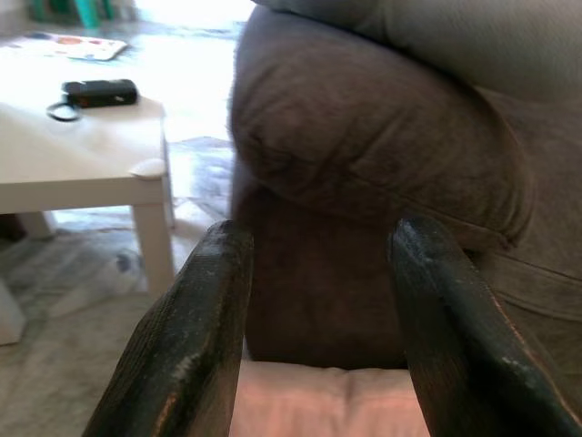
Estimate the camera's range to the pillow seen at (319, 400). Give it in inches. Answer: Roughly 13.5 in from the viewpoint.
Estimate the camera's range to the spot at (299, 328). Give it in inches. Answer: Roughly 16.0 in from the viewpoint.
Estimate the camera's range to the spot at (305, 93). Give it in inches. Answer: Roughly 9.1 in from the viewpoint.
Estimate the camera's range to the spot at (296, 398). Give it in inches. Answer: Roughly 13.3 in from the viewpoint.
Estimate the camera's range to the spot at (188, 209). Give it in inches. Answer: Roughly 38.8 in from the viewpoint.
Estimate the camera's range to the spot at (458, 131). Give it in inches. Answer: Roughly 9.6 in from the viewpoint.
